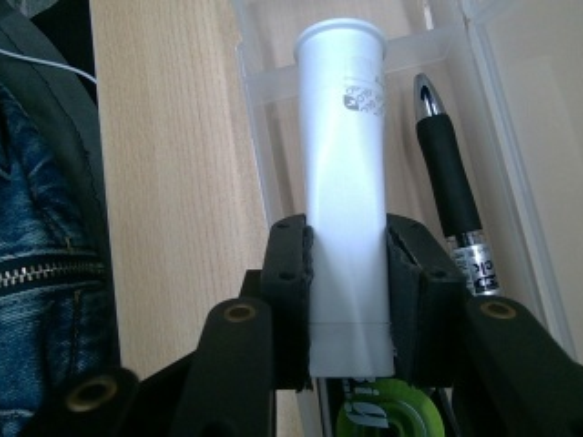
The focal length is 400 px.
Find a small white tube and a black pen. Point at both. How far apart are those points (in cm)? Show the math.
Small white tube: pixel (339, 46), depth ~ 9.7 cm
Black pen: pixel (454, 201), depth ~ 12.5 cm
Gap across the image ~ 5.3 cm
Depth gap = 12.5 - 9.7 = 2.8 cm
Total distance = sqrt(gap across the image**2 + depth gap**2) = sqrt(5.3**2 + 2.8**2) = 6.0 cm
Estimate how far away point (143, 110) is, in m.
0.153
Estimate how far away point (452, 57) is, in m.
0.139
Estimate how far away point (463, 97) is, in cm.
13.7
